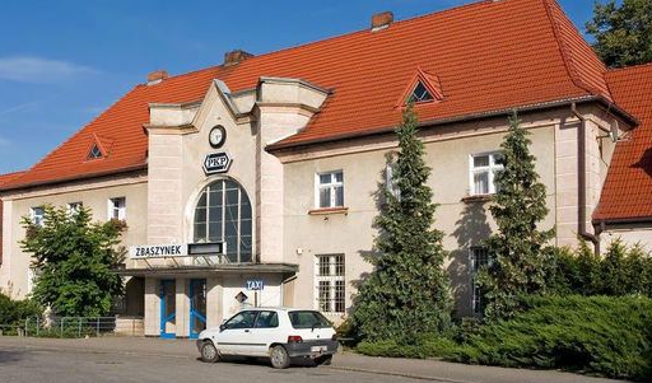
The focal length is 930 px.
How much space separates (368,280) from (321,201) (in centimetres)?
517

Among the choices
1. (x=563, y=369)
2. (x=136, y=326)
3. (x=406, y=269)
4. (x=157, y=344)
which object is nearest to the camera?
(x=563, y=369)

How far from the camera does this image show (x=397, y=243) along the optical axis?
26.6m

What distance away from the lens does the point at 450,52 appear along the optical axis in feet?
104

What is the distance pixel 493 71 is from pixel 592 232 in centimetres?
638

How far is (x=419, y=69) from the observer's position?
30.7 metres

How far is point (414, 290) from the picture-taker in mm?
26168

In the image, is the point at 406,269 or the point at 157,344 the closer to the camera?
the point at 406,269

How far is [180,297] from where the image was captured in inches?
1339

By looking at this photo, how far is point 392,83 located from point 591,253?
10363mm

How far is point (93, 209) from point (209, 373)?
20119 mm

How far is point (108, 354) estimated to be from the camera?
2744 cm

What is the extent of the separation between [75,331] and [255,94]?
37.0 feet

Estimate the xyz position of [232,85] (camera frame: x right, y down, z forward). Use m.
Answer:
(-3.86, -4.36, 37.96)

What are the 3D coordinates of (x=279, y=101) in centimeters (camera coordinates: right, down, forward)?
(-163, -317, 3239)

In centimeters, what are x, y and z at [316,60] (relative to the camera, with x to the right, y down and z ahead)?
(-38, -517, 3648)

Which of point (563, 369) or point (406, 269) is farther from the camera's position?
point (406, 269)

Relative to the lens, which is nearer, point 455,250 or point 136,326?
point 455,250

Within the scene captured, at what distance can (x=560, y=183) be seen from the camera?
1020 inches

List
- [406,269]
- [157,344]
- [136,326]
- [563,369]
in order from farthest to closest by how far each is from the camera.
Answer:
1. [136,326]
2. [157,344]
3. [406,269]
4. [563,369]

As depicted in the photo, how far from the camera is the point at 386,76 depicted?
3254cm

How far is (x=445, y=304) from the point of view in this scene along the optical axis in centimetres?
2632

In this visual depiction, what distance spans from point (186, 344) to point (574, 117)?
14.6 metres
